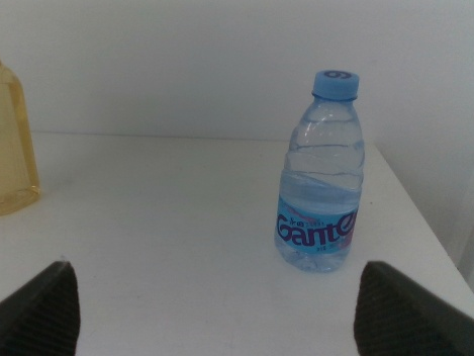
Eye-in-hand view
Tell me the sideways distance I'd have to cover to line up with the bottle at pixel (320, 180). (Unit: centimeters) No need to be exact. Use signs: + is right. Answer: +9
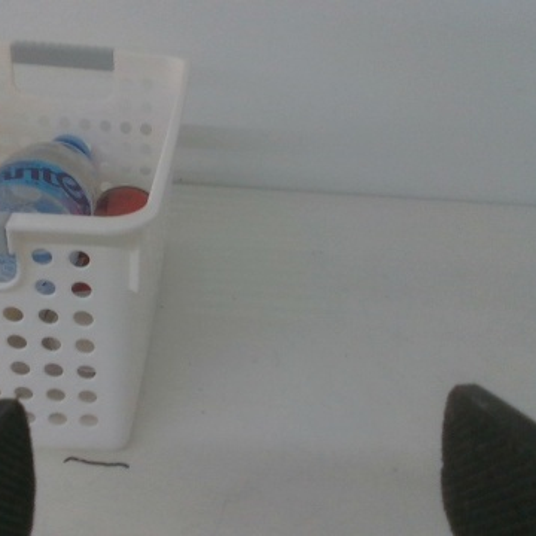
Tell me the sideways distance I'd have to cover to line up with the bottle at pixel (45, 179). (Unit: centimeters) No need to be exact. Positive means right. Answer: -10
